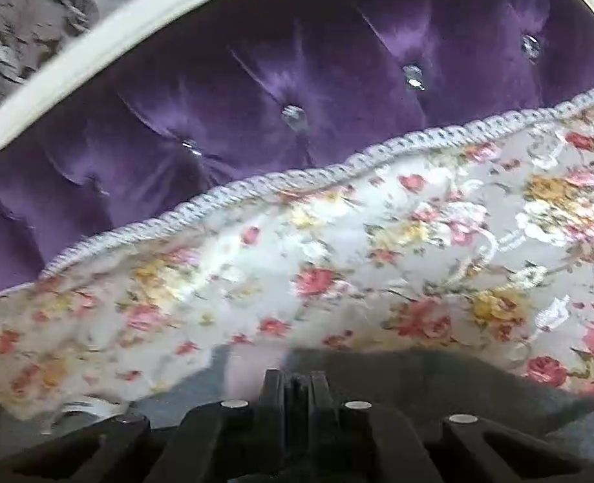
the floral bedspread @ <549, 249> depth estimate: 19.6 centimetres
